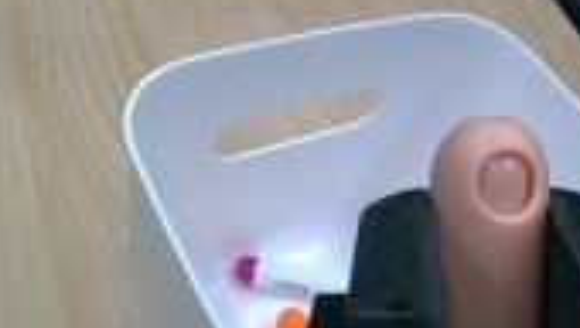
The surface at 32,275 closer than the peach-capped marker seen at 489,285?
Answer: No
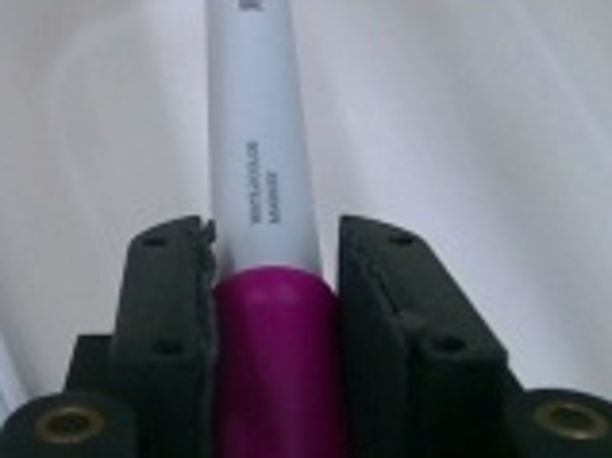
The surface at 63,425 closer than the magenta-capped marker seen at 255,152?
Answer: Yes
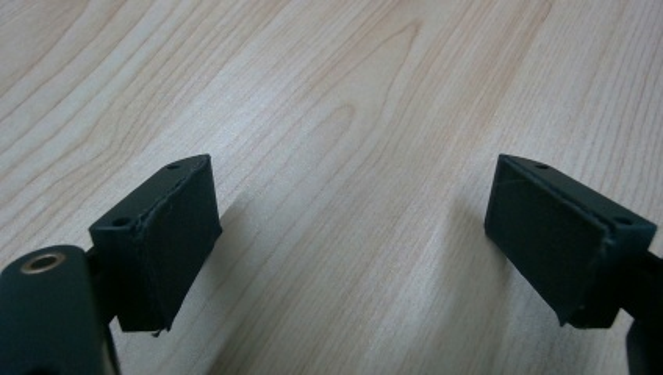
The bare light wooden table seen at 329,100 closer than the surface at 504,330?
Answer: No
